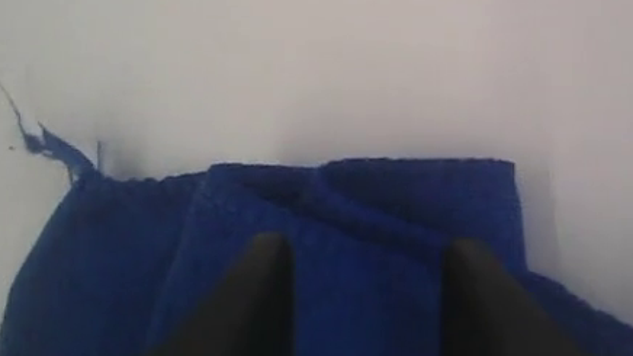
> Still short of the blue towel seen at (x=128, y=255) after the jaws advance 0.02 m straight ahead? (Y/N)
Y
> What's the lateral misalignment of the blue towel seen at (x=128, y=255) relative to the jaws, in m?
0.054 m left
